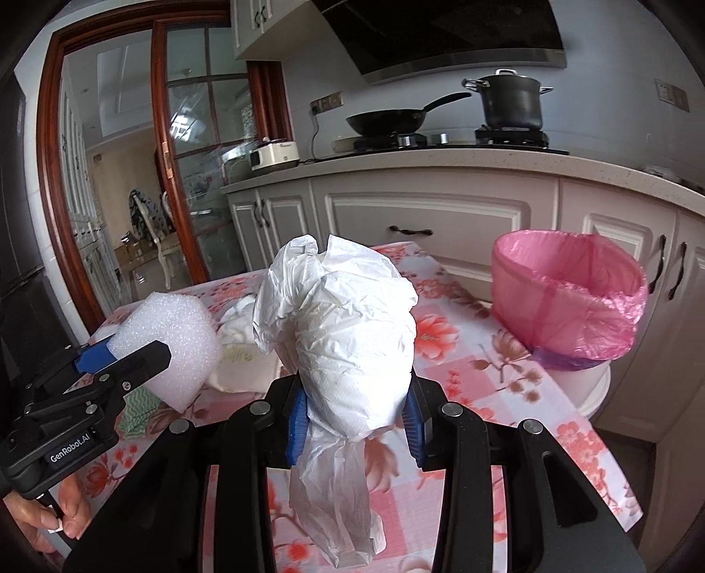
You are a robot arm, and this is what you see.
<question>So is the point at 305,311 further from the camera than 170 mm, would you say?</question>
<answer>No.</answer>
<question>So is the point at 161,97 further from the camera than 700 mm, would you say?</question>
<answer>Yes.</answer>
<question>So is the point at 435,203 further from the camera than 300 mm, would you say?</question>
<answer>Yes.</answer>
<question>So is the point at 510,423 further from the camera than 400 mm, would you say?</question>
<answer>No.</answer>
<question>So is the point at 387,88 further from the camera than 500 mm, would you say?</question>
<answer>Yes.</answer>
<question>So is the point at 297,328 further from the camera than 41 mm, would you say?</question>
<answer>Yes.</answer>
